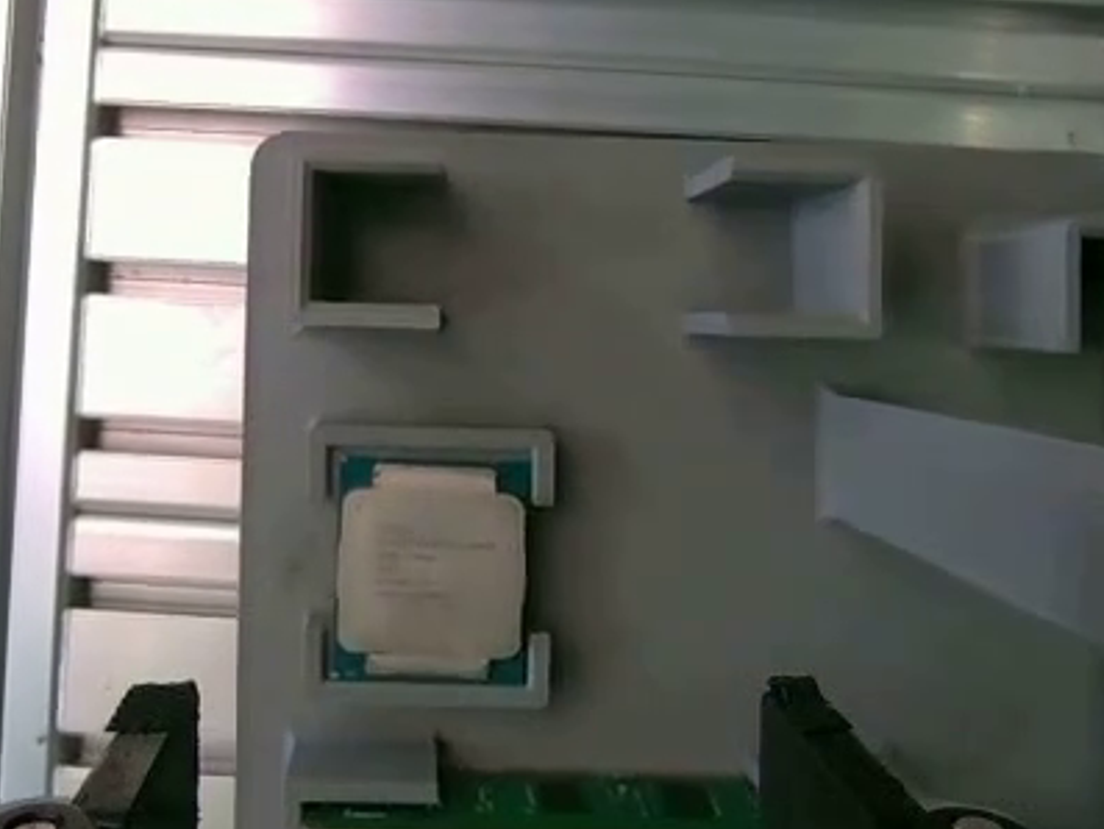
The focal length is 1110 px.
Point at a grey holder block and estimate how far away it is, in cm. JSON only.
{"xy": [799, 210], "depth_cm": 26.8}
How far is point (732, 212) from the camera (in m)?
0.27
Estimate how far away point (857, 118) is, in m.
0.28
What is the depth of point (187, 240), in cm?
28.1
